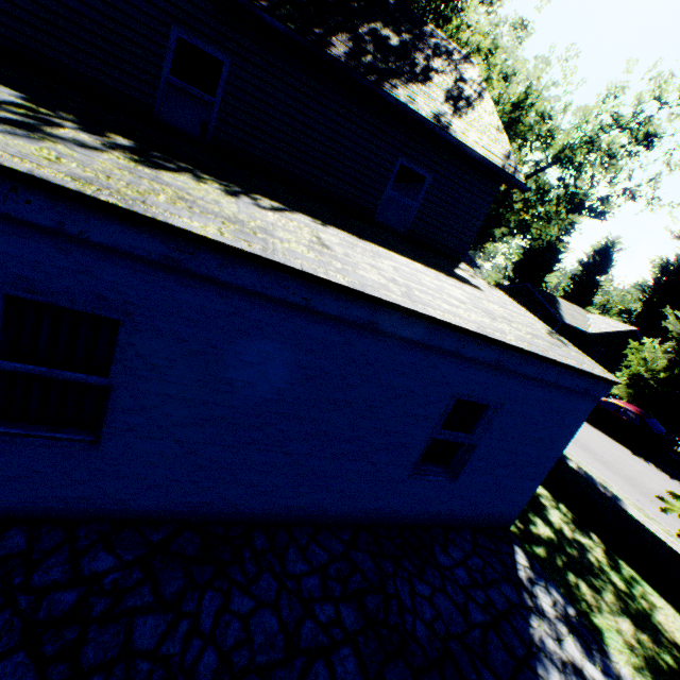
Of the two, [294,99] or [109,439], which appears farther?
[294,99]

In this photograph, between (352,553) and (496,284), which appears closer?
(352,553)

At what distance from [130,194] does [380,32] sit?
9.40 metres

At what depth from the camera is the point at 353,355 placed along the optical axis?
4012 mm

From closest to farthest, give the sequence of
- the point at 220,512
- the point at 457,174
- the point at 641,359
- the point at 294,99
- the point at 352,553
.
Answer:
the point at 220,512, the point at 352,553, the point at 294,99, the point at 457,174, the point at 641,359

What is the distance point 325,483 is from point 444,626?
7.45 feet

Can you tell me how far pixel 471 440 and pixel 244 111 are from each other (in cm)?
751

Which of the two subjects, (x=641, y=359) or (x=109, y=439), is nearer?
(x=109, y=439)

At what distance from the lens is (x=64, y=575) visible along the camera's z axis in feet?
10.8

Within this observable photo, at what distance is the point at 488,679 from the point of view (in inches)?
154

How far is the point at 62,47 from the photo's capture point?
574 cm

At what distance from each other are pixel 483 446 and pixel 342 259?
3.76 m

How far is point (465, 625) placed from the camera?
175 inches

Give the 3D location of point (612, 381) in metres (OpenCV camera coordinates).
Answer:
(4.51, 0.69, 5.62)

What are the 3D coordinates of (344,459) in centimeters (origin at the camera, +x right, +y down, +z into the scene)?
(7, 163, 464)

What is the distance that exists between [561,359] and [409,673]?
442cm

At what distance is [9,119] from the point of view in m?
3.09

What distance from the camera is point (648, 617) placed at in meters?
5.94

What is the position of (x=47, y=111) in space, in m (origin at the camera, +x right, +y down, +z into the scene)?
(-3.31, -2.59, 3.84)

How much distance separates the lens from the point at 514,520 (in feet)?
22.0

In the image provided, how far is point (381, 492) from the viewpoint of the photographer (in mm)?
5156

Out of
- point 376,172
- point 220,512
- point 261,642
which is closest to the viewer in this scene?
point 261,642

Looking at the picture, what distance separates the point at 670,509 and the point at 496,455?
283 cm
